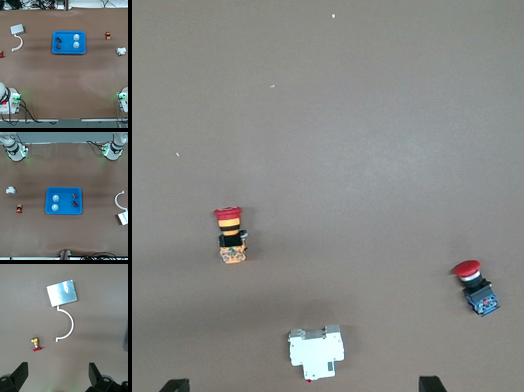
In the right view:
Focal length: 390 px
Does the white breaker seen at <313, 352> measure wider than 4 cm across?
yes
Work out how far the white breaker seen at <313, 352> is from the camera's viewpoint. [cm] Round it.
56
